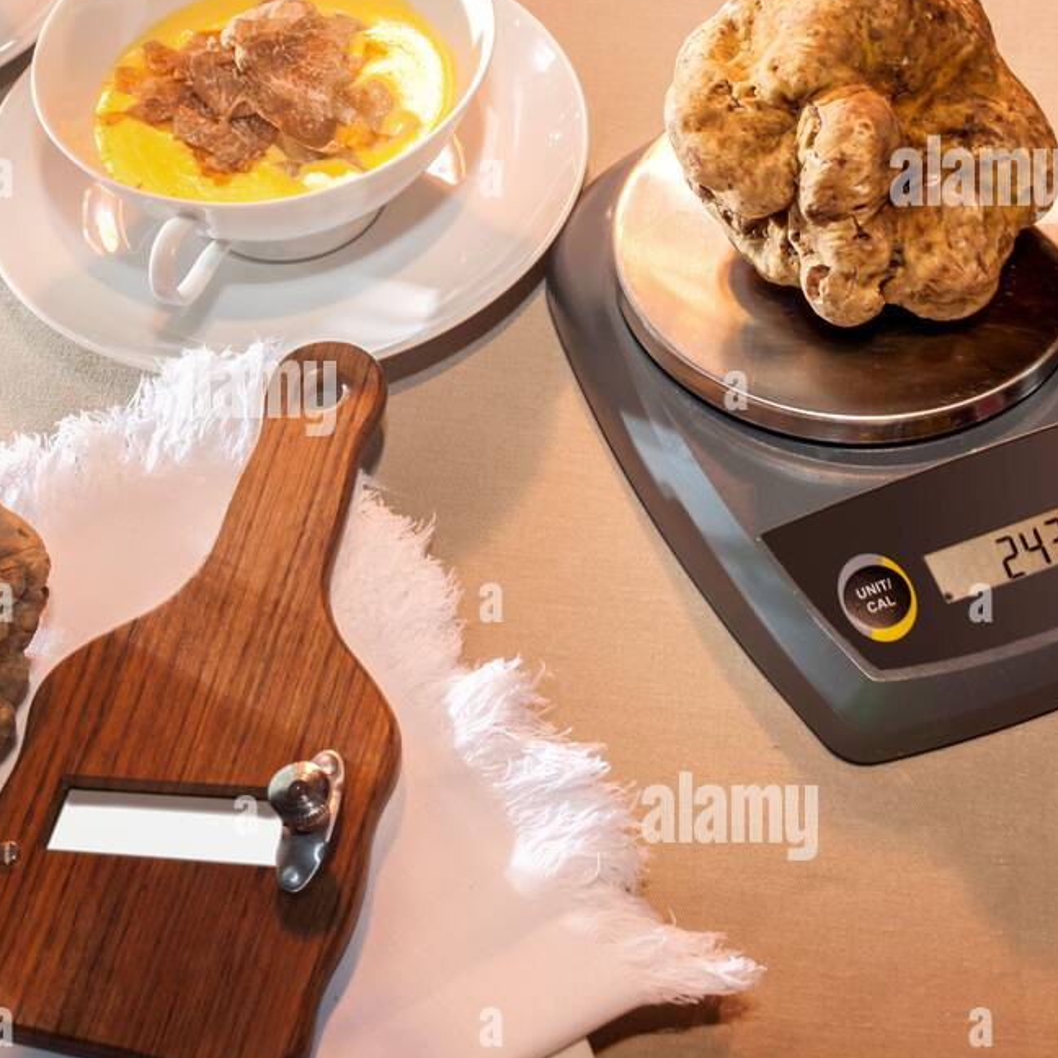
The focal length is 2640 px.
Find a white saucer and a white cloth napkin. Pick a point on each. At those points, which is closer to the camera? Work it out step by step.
White saucer: at (325, 291), depth ≈ 73.3 cm
White cloth napkin: at (446, 838), depth ≈ 62.6 cm
Comparison: 62.6 < 73.3
Closer to the camera: white cloth napkin
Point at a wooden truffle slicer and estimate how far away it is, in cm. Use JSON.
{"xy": [200, 738], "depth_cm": 63.6}
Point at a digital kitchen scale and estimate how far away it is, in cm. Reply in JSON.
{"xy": [900, 469], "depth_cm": 65.0}
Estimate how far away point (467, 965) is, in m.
0.608
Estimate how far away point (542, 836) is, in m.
0.619
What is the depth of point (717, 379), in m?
0.666
